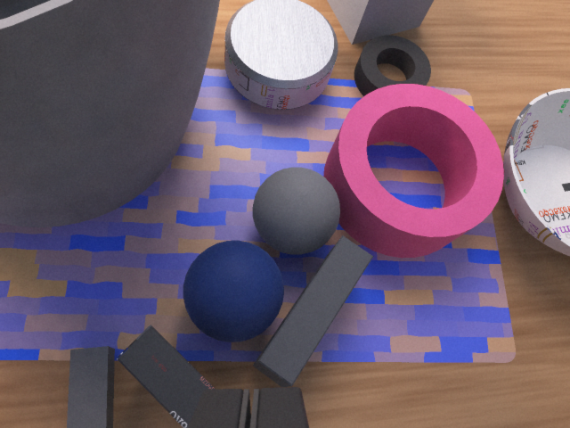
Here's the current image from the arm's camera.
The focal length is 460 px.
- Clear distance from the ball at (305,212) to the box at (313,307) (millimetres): 5 mm
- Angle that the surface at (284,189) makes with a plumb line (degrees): 66°
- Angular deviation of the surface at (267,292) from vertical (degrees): 50°
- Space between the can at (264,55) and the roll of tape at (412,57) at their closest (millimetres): 21 mm
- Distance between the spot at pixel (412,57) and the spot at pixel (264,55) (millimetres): 124 mm
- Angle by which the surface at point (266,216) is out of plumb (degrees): 34°
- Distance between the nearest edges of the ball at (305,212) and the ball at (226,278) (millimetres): 8 mm
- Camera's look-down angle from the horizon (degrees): 68°
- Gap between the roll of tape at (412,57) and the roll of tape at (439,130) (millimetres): 11 mm
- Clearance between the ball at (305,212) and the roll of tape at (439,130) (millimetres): 4 mm
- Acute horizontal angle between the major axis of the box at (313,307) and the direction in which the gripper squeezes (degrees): 54°
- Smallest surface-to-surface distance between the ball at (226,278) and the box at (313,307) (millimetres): 5 mm
